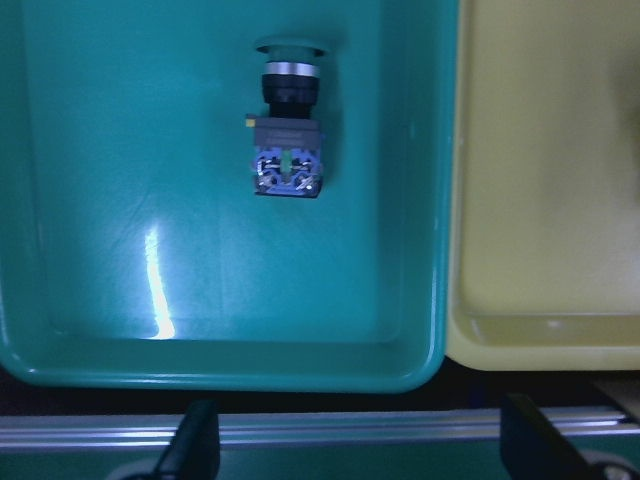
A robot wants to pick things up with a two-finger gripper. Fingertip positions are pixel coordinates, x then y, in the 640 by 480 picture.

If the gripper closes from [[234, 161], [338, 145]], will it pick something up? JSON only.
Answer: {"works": true}

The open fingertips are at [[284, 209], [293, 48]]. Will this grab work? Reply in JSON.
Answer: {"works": true}

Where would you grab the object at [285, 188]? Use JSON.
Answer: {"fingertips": [[227, 133], [339, 127]]}

